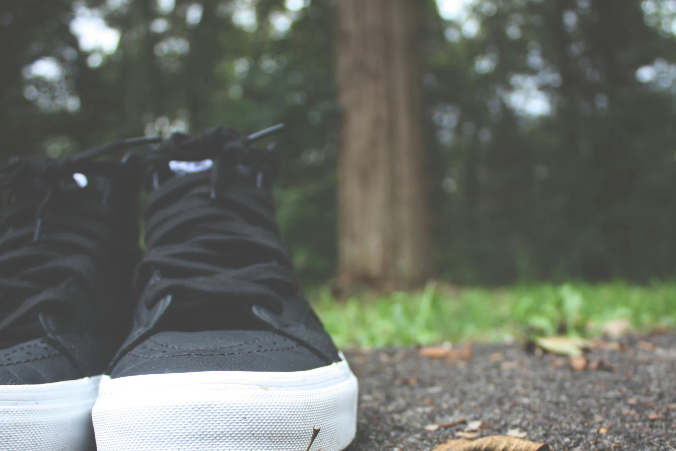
> How far into the scene is the curled dry leaf seen at (484,449), counting from the camera in inches?
11.6 inches
> How far into the scene is the white rubber sole seen at (223,418), counting from the camera in inches?
9.5 inches
> How far into the scene is the black high-top sneaker seen at (221,327), counting from the camera in inches?
12.1 inches
> How far into the scene is point (200,247), counting from the camera in inches?
13.0 inches
> How far into the scene is point (277,383), counting from the camera in inches?
10.1 inches
> How far into the scene is point (166,196), counting from the camera in inches?
13.8 inches
> Could you estimate how far point (221,444) is from the camera in inches?
9.5 inches
